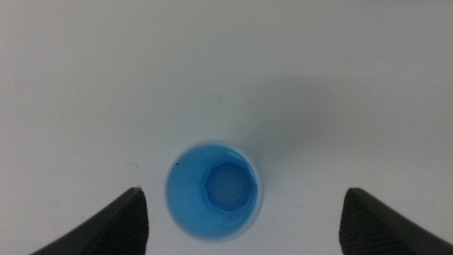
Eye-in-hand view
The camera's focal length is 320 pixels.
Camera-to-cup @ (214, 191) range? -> Its depth is about 11.9 in.
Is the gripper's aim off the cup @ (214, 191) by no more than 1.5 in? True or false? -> False
